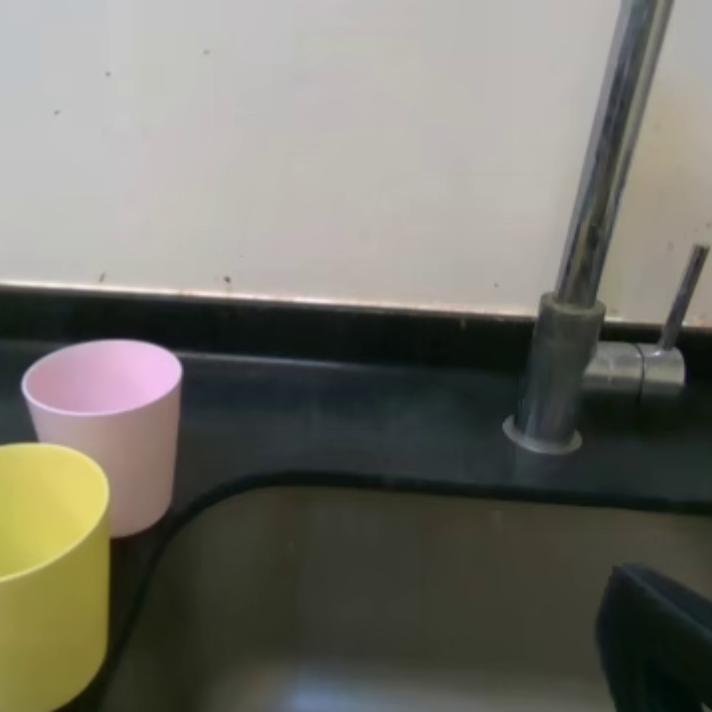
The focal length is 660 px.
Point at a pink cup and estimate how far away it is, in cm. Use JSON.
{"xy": [104, 385], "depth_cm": 34.0}
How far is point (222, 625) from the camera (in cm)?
34.8
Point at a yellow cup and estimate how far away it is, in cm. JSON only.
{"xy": [10, 501], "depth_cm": 26.0}
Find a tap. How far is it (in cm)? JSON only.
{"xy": [579, 361], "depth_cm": 37.9}
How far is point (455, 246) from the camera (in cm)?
46.9
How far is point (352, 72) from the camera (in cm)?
42.5
